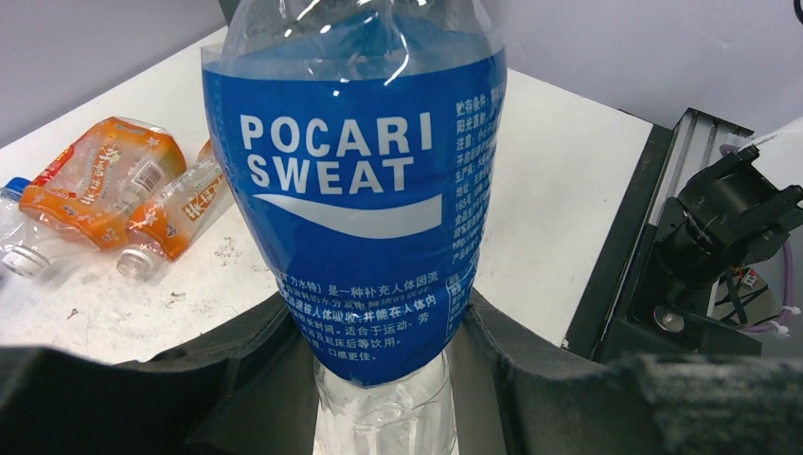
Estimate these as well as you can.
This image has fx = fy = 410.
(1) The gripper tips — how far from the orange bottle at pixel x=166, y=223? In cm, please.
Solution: About 34.9 cm.
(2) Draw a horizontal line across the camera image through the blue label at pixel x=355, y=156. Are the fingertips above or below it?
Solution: Below.
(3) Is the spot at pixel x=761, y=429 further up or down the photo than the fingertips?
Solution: Down.
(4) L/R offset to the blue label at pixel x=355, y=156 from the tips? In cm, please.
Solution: 0.2 cm to the left.
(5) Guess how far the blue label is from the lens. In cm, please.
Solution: About 6.8 cm.
